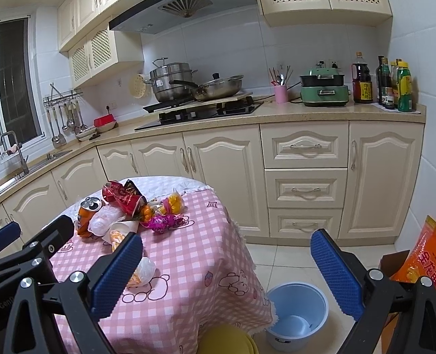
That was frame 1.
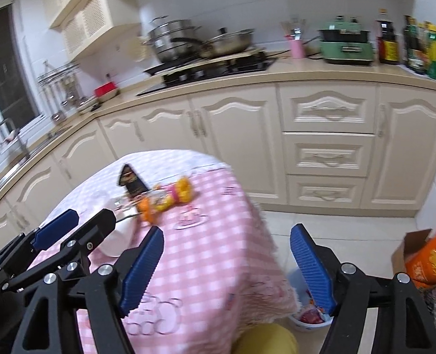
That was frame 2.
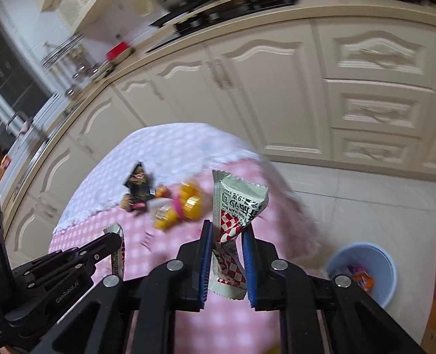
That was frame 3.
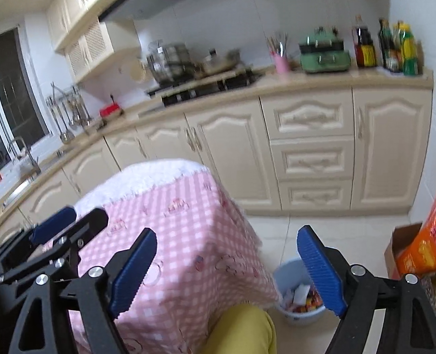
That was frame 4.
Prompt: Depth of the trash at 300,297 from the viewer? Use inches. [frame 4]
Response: 28.0 inches

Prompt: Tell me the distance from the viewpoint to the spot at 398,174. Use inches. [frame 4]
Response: 29.3 inches

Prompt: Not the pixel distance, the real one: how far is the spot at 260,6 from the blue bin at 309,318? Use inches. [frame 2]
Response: 64.2 inches

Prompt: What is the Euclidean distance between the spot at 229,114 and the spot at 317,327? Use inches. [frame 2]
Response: 34.8 inches

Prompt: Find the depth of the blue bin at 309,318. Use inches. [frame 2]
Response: 24.9 inches

